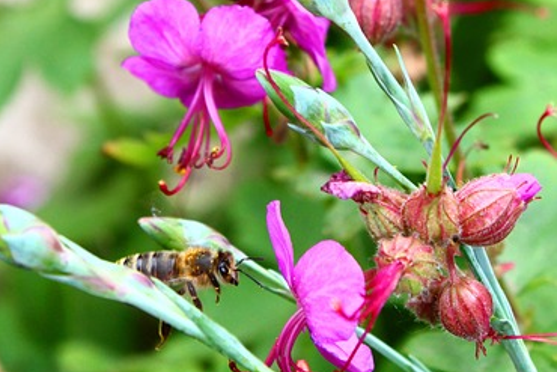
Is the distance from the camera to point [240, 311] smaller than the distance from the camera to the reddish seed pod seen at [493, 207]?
nope

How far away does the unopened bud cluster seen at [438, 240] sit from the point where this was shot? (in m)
0.195 m

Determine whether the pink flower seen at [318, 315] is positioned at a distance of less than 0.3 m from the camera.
yep

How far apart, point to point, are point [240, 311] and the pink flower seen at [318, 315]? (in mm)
125 mm

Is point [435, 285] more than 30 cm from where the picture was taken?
nope

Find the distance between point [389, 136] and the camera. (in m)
0.260 m

